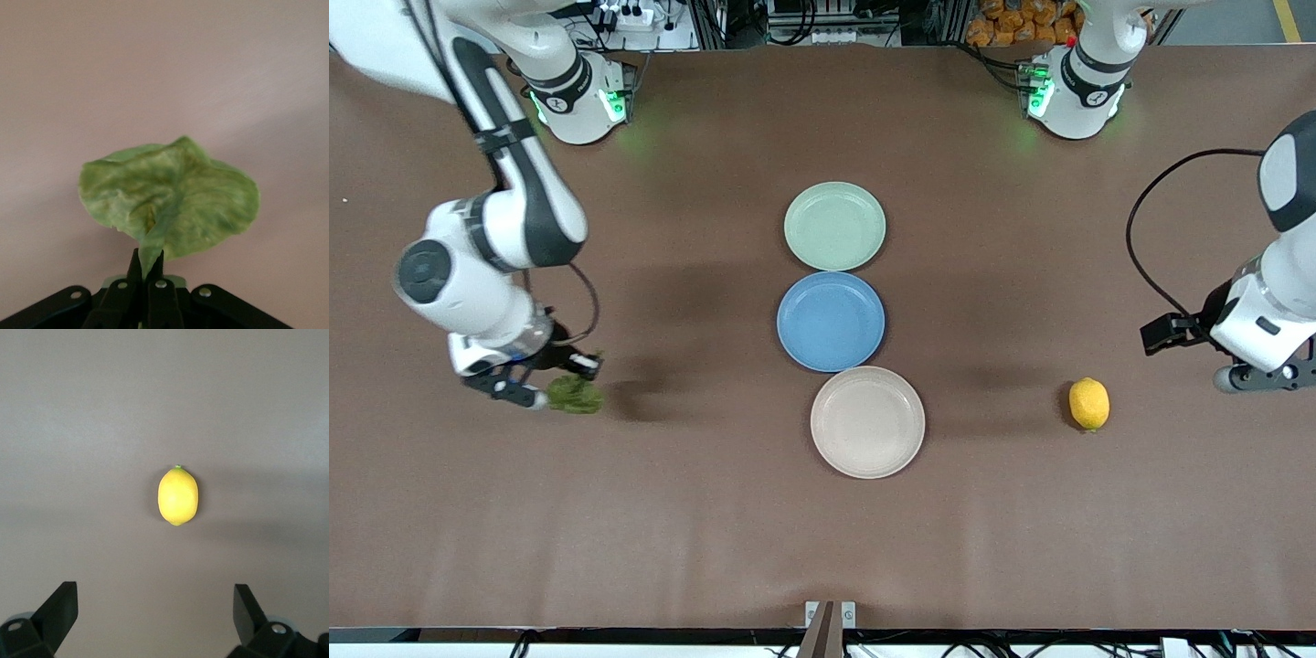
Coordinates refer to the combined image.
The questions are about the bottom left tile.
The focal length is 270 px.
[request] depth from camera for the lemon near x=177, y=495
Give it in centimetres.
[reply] Roughly 39 centimetres
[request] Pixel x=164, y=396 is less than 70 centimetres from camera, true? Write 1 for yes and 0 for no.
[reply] 1
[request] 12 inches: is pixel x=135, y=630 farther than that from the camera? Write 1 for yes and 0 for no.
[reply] 1
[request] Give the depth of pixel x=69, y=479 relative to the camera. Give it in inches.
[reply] Roughly 18 inches
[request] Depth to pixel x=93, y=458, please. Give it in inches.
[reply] Roughly 18 inches
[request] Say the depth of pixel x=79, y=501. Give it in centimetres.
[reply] Roughly 46 centimetres
